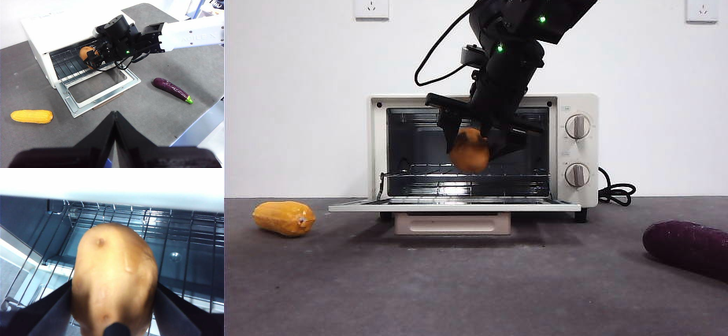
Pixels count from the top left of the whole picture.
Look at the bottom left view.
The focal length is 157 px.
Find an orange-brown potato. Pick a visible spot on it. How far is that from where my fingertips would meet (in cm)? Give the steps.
Where the fingertips would meet: pixel (114, 281), depth ~ 13.4 cm
Orange-brown potato: pixel (113, 276), depth ~ 8.3 cm
Ahead = object depth - fingertip depth = 8.3 - 13.4 = -5.1 cm
Right of the fingertips ~ 0.0 cm
Down from the fingertips ~ -1.2 cm
Straight-line distance = sqrt(ahead**2 + right**2 + down**2) = sqrt((-5.1)**2 + 0.0**2 + (-1.2)**2) = 5.2 cm
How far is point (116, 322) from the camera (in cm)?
7.7
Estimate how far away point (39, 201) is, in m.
0.21
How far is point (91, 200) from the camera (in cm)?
6.7
